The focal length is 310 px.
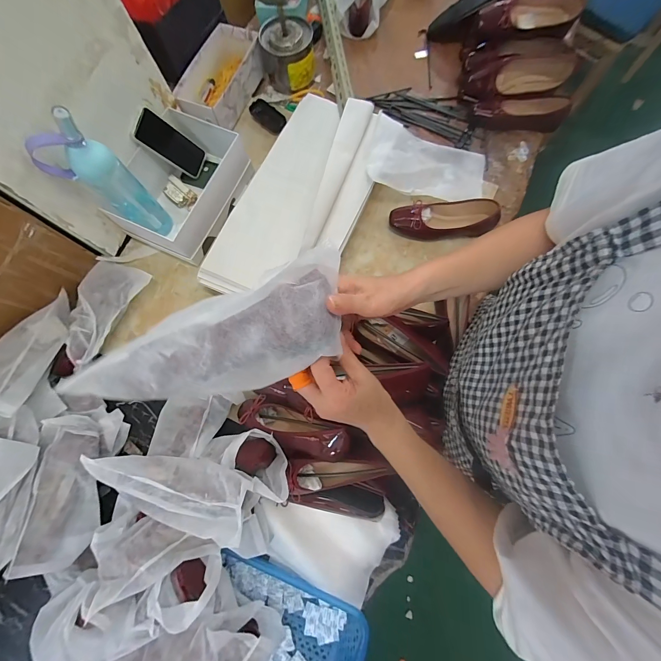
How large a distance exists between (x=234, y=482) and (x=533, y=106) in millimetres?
1111

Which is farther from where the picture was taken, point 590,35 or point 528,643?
point 590,35

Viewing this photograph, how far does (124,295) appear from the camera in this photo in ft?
2.250

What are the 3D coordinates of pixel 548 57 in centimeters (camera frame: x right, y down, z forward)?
(55.0, -69.0, 78.9)

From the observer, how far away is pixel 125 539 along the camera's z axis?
20.67 inches

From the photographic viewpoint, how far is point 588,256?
24.2 cm

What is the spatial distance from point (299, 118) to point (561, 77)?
685 mm

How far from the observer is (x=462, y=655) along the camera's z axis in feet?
3.996

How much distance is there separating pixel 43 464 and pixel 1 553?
140 mm

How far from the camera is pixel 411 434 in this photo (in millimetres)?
353

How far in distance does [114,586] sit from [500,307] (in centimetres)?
69.8

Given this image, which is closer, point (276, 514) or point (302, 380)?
point (302, 380)

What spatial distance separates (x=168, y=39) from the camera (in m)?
0.731

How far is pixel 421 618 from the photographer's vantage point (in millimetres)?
1221

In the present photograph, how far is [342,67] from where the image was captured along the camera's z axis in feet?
2.666

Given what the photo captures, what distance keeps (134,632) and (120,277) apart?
26.72 inches

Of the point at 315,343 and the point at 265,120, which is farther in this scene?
the point at 265,120

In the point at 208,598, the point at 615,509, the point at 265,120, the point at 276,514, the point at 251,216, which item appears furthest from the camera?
the point at 265,120

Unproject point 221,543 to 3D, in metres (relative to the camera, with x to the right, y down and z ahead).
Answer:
(-0.170, 0.333, 0.487)

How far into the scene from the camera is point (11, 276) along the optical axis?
60.5cm

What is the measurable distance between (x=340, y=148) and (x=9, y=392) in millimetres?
799

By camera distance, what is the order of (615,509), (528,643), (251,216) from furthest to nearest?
(251,216), (528,643), (615,509)

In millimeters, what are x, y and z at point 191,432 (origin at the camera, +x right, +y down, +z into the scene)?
(-280, 207, 632)
